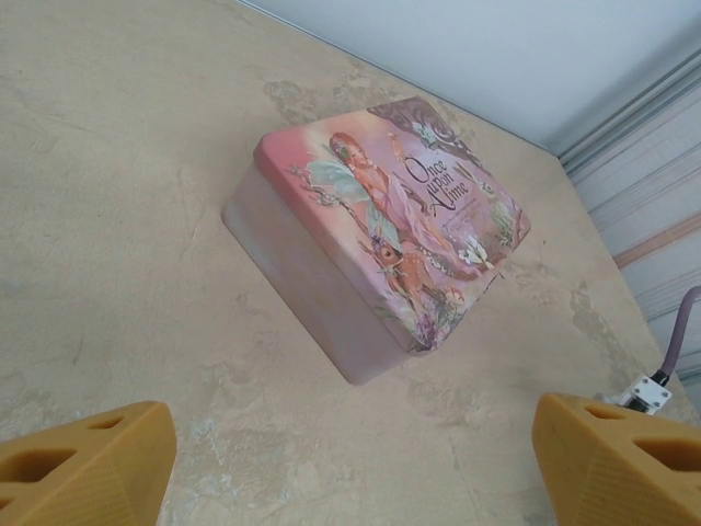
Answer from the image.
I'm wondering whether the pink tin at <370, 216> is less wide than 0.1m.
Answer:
No
